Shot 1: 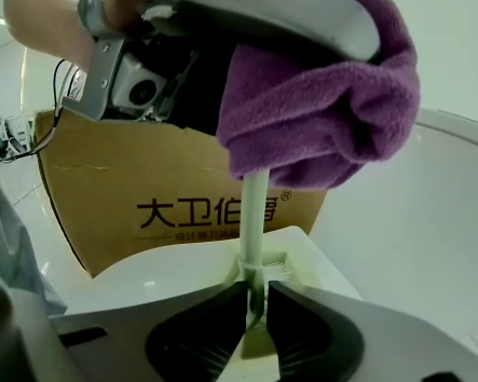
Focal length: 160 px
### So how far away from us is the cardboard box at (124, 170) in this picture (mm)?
313

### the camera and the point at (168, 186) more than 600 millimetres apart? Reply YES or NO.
NO

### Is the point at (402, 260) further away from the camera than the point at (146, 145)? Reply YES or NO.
NO

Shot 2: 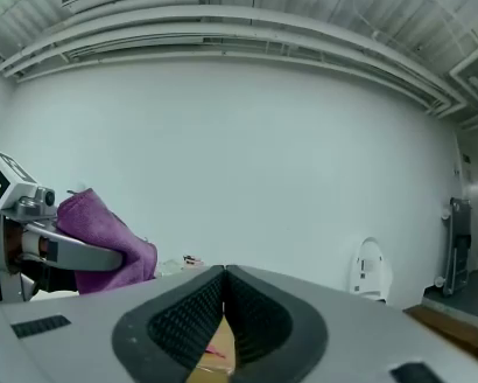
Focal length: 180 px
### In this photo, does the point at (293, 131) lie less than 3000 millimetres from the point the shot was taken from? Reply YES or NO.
YES

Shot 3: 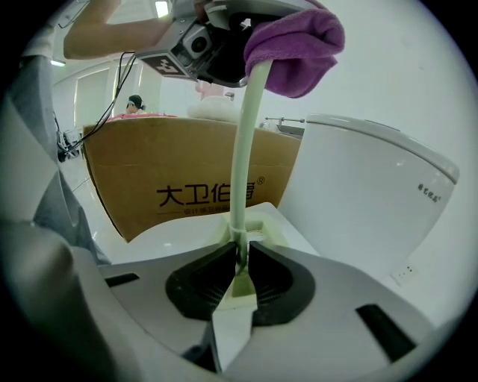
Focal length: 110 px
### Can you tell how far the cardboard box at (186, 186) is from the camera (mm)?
349

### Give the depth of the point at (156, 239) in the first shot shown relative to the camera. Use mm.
389

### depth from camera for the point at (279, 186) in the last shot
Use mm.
505

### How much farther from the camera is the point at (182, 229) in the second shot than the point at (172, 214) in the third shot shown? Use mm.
951

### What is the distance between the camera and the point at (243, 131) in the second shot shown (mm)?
1440

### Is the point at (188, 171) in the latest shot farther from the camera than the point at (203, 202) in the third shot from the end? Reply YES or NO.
NO

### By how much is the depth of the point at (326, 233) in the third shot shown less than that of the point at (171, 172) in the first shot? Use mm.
109

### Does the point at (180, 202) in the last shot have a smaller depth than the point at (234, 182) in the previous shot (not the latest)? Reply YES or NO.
YES

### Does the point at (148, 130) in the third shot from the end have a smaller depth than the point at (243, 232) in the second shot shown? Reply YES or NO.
YES

